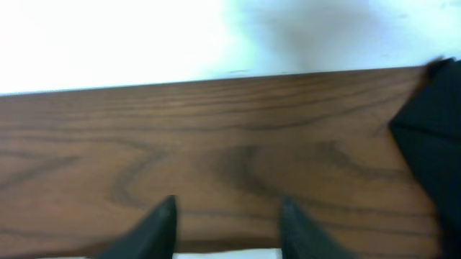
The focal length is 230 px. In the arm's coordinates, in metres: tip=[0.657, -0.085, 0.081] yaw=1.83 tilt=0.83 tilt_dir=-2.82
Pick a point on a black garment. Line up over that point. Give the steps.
Black garment: pixel (426, 122)
Spot straight below the gripper: (236, 220)
Gap right in the picture ≈ 0.149 m
Gap up in the picture ≈ 0.070 m
Picture right, in the arm's axes = (cos(yaw), sin(yaw)) = (cos(1.83), sin(1.83)) = (-0.256, 0.967)
Picture up, in the arm's axes = (-sin(yaw), cos(yaw)) = (-0.967, -0.256)
Move = gap right · picture right + gap up · picture up = 0.149 · (-0.256, 0.967) + 0.070 · (-0.967, -0.256) = (-0.106, 0.126) m
Target = tip + move = (0.657, -0.085) + (-0.106, 0.126) = (0.551, 0.041) m
Distance to move = √((-0.106)² + 0.126²) = 0.165 m
Lined up before the move (within 0.02 m)? 0.165 ≥ 0.02, so no
